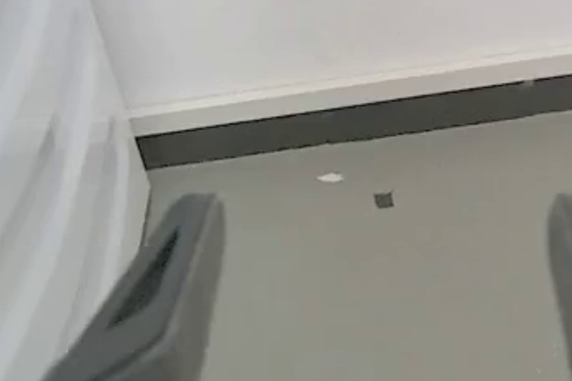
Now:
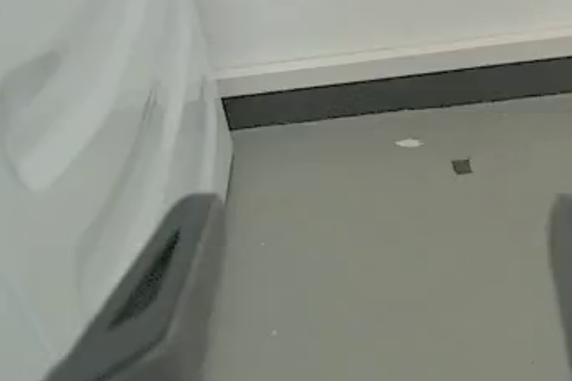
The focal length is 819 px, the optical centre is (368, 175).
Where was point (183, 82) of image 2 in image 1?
[87, 124]
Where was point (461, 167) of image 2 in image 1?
[383, 201]
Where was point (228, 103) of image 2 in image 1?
[143, 142]
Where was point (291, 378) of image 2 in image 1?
out of view
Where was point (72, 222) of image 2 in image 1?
out of view
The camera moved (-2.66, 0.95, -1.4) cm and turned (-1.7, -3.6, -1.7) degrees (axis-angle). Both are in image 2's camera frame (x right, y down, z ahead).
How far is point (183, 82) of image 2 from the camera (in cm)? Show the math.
Same point in image 1: (87, 124)
Lens distortion: small
Without the rotation = (87, 124) rotated by (1.7, 3.6, 1.7) degrees = (145, 93)
Shift in x = 145 - 183 = -38 px
Pixels from centre = 145 - 368 = -223 px
Depth = (focal length · move right - pixels from centre · move ahead) / shift = (819 · (-2.66) - (-223) · (-1.4)) / (-38) = (-2178.54 - 312.2) / (-38) = -2490.74 / (-38) = 65.5 cm
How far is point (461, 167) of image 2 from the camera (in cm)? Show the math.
Same point in image 1: (383, 201)
Lens distortion: small
Without the rotation = (383, 201) rotated by (1.7, 3.6, 1.7) degrees = (434, 178)
Shift in x = 434 - 461 = -27 px
Pixels from centre = 434 - 368 = 66 px
Depth = (focal length · move right - pixels from centre · move ahead) / shift = (819 · (-2.66) - 66 · (-1.4)) / (-27) = (-2178.54 - (-92.4)) / (-27) = -2086.14 / (-27) = 77.3 cm
